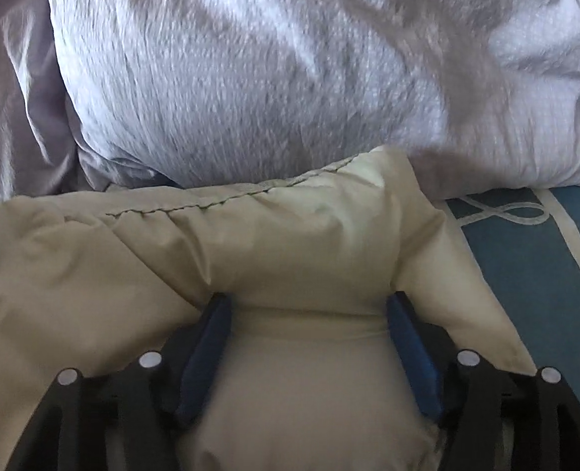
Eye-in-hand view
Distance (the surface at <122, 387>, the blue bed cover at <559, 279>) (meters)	0.254
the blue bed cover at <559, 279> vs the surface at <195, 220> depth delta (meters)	0.035
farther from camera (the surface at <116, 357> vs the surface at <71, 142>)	surface at <71, 142>
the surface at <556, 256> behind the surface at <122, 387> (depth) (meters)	0.101
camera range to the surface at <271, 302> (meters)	0.120
